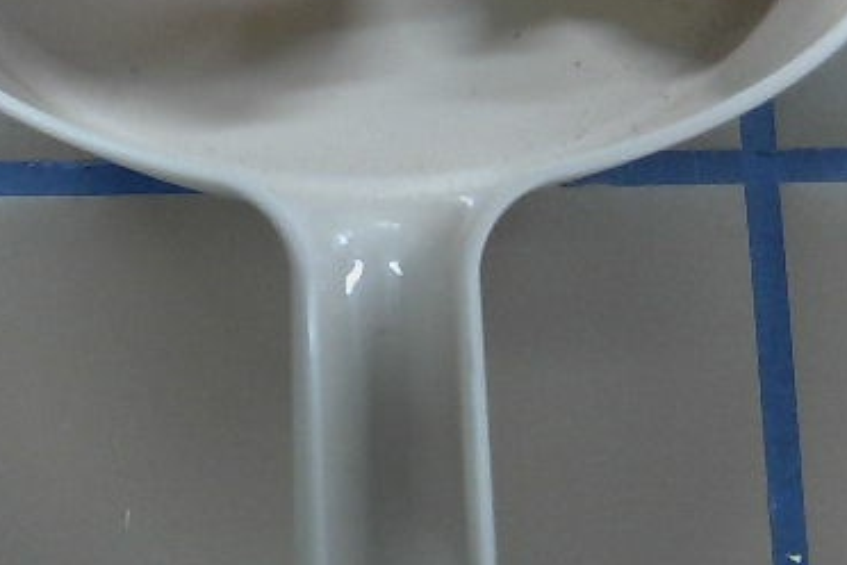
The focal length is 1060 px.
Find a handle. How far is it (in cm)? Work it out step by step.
Pixel: (395, 506)
Opposite edges: (298, 524), (493, 519)
Size in pixels = √((493 - 298)² + (524 - 519)²) = 195 px
Physical size ≈ 3.0 cm
Depth = focal length · physical size / size in pixels = 1060 · 3.0 / 195 = 16.3 cm
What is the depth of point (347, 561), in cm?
15.9
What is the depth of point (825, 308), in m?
0.313
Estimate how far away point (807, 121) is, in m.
0.321
